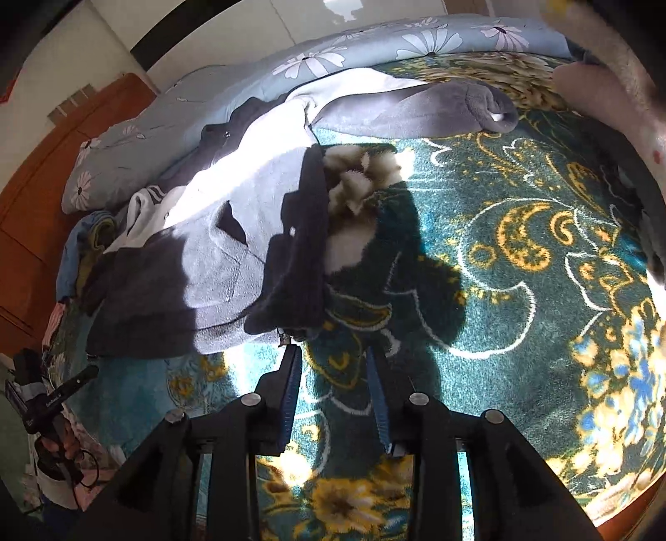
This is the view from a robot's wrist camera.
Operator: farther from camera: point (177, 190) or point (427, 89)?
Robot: Point (177, 190) is deeper.
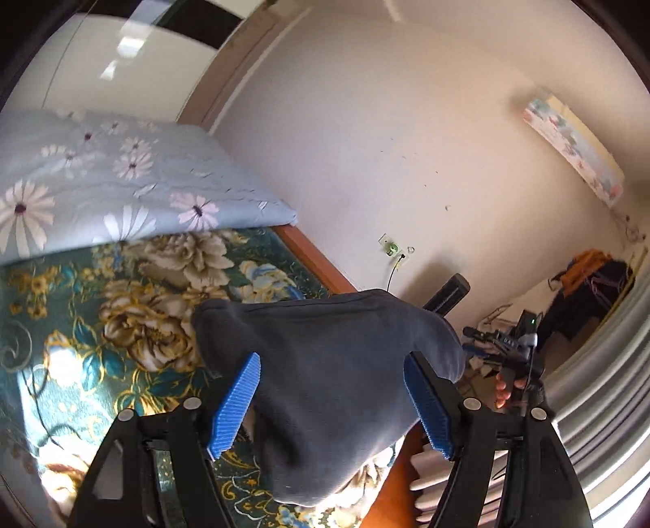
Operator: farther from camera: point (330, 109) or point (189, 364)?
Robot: Point (330, 109) is deeper.
